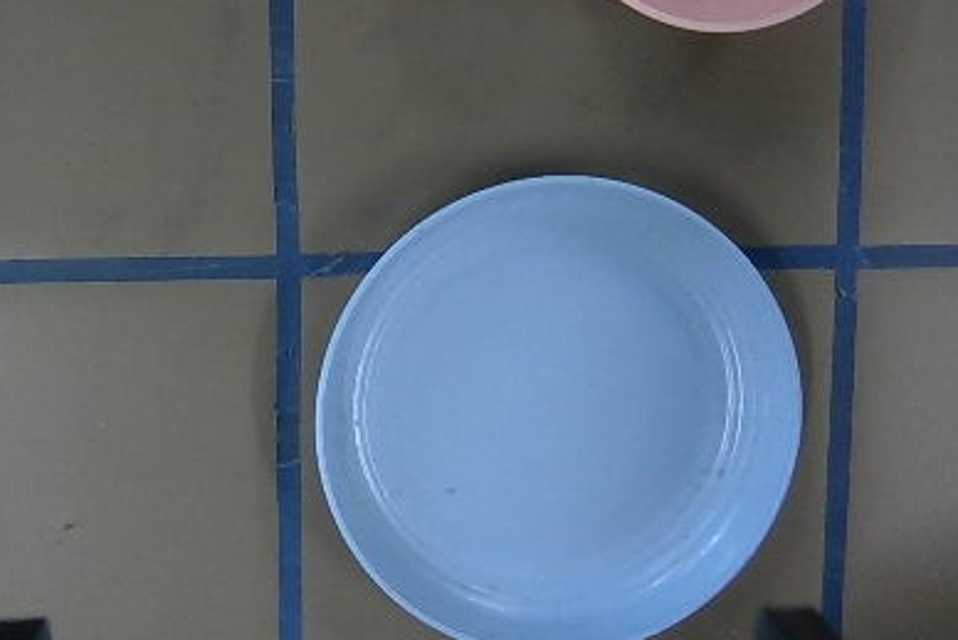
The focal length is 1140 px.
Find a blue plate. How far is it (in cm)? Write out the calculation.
Location: (561, 386)
Opposite edges: (317, 417), (801, 417)
Apparent span = 801 - 317 = 484 px
True span: about 20.3 cm
Depth = focal length * true span / apparent span = 1140 * 20.3 / 484 = 47.8 cm
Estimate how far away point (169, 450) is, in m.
0.488
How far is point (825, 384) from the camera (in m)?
0.500
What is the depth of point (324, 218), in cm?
48.3
